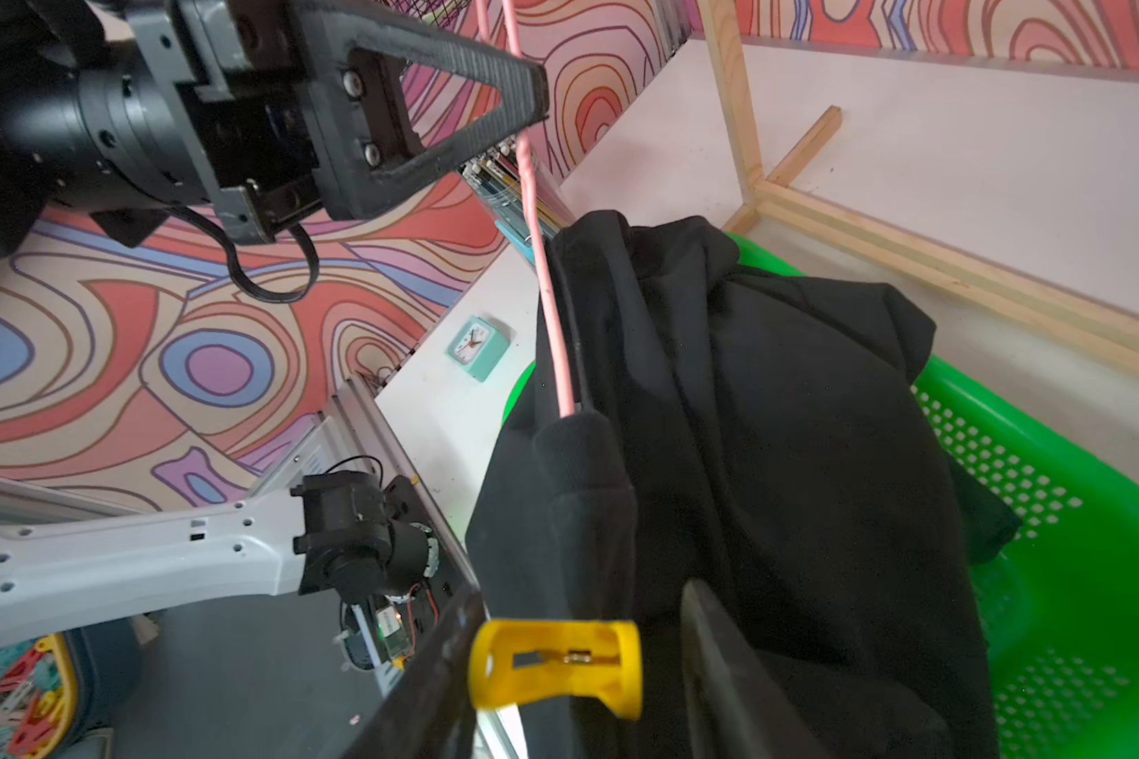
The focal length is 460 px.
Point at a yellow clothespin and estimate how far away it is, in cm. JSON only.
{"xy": [550, 642], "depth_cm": 7.5}
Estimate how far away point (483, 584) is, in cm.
21.9
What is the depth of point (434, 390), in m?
0.61
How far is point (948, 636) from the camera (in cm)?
22.2
